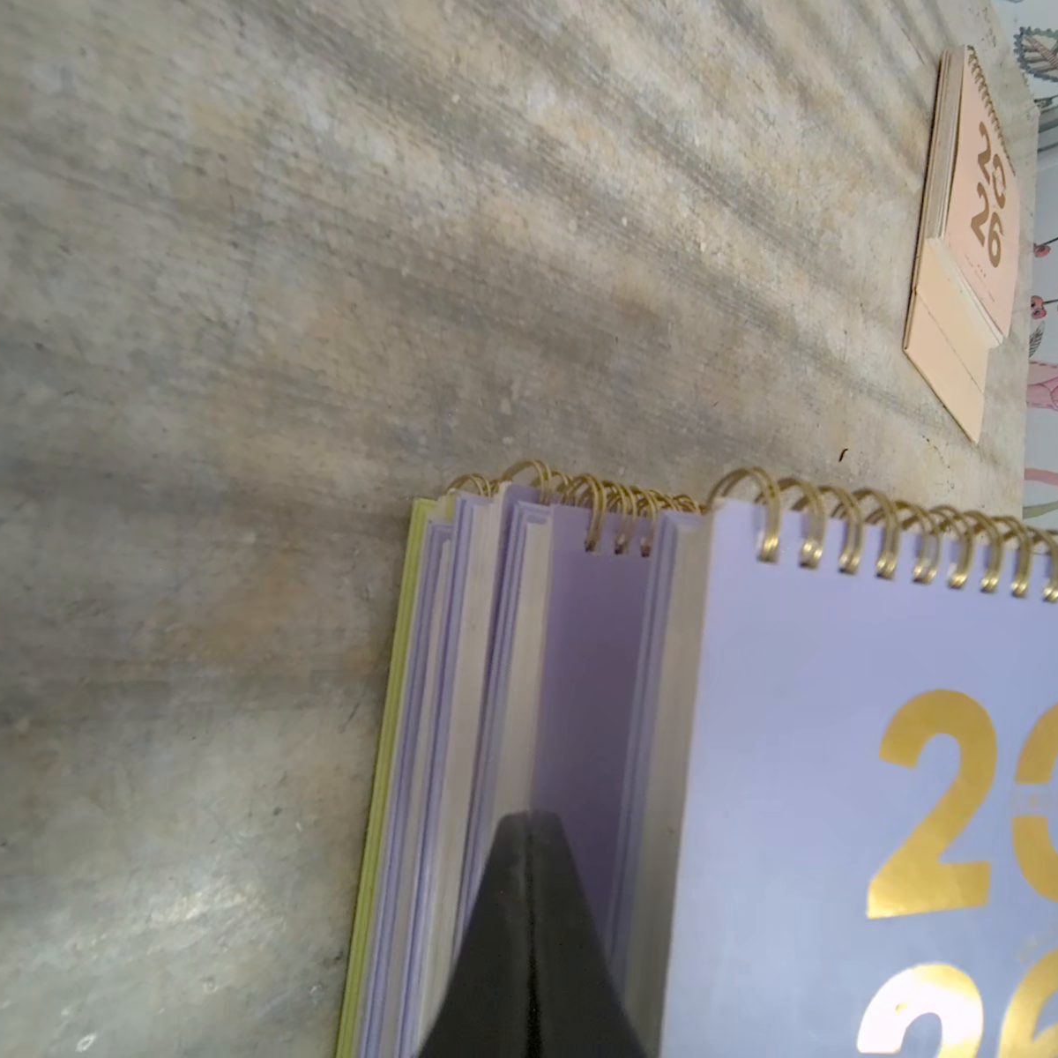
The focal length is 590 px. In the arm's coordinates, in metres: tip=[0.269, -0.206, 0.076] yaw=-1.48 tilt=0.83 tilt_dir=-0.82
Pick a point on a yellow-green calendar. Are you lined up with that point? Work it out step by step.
Yellow-green calendar: at (398, 733)
Where the gripper would land if it went straight down: (422, 779)
Error right in the picture ~ 0.004 m
Error up in the picture ~ 0.004 m
Picture right, in the arm's axes = (cos(yaw), sin(yaw)) = (cos(-1.48), sin(-1.48)) = (0.091, -0.996)
Picture up, in the arm's axes = (-sin(yaw), cos(yaw)) = (0.996, 0.091)
Move = error right * picture right + error up * picture up = 0.004 * (0.091, -0.996) + 0.004 * (0.996, 0.091) = (0.004, -0.004) m
New position = tip + move = (0.269, -0.206) + (0.004, -0.004) = (0.273, -0.210) m
Length of the move = sqrt(0.004**2 + (-0.004)**2) = 0.006 m
Lined up (within 0.02 m)? 0.006 < 0.02, so yes
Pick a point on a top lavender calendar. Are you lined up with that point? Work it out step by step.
Top lavender calendar: at (975, 779)
Where the gripper would land if it went straight down: (422, 779)
Error right in the picture ~ 0.084 m
Error up in the picture ~ 0.000 m
Picture right, in the arm's axes = (cos(yaw), sin(yaw)) = (cos(-1.48), sin(-1.48)) = (0.091, -0.996)
Picture up, in the arm's axes = (-sin(yaw), cos(yaw)) = (0.996, 0.091)
Move = error right * picture right + error up * picture up = 0.084 * (0.091, -0.996) + 0.000 * (0.996, 0.091) = (0.008, -0.084) m
New position = tip + move = (0.269, -0.206) + (0.008, -0.084) = (0.277, -0.290) m
Length of the move = sqrt(0.008**2 + (-0.084)**2) = 0.084 m
Lined up (within 0.02 m)? 0.084 >= 0.02, so no
